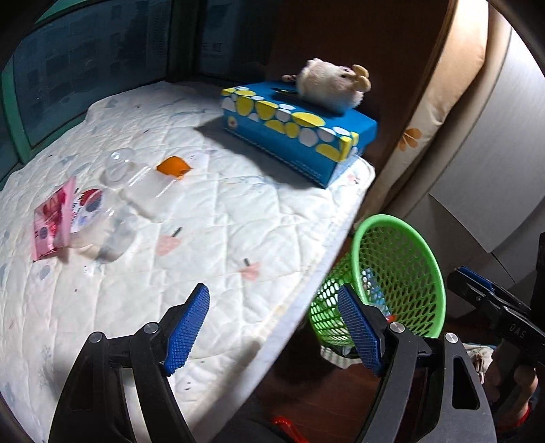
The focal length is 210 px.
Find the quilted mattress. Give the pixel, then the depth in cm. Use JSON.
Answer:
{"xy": [221, 211], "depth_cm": 24.1}

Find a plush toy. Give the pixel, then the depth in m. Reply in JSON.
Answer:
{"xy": [332, 85], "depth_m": 0.224}

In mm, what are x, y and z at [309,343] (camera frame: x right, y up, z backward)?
(141, -415, -693)

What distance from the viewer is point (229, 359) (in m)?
0.149

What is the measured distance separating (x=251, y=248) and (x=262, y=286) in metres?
0.042

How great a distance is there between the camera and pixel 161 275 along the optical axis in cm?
18.3

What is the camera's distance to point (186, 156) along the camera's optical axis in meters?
0.292

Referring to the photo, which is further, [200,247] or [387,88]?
[387,88]

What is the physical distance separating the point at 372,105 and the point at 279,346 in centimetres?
40.1

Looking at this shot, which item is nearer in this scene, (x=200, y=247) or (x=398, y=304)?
(x=200, y=247)

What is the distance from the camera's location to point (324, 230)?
25.0 cm

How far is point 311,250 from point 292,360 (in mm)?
608

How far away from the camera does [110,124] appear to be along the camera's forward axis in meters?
0.344

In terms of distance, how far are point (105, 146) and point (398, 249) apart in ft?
2.199

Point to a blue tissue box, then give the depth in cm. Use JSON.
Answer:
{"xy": [300, 136], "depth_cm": 24.9}

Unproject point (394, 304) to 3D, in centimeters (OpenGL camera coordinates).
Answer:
(31.4, -18.4, -44.7)

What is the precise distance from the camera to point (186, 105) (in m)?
0.413

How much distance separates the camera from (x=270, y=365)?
0.531ft

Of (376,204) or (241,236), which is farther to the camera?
(376,204)

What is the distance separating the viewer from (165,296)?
0.172 meters

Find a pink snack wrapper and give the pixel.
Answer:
[51, 222]
